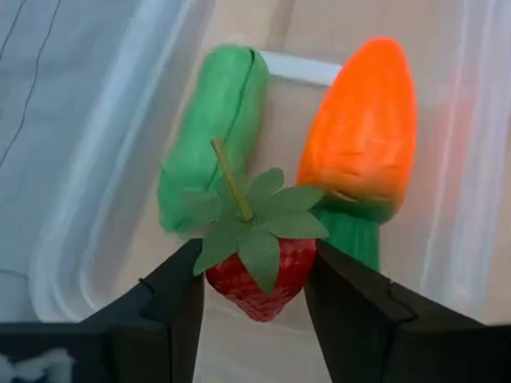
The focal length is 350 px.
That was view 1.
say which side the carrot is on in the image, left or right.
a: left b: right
b
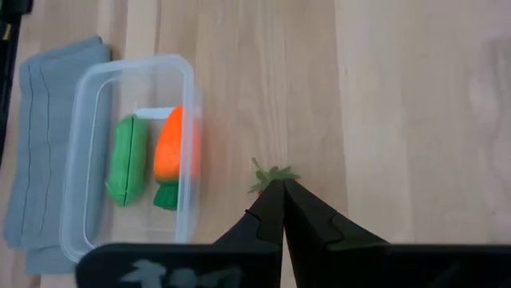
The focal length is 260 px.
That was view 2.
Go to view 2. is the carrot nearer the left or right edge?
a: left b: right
a
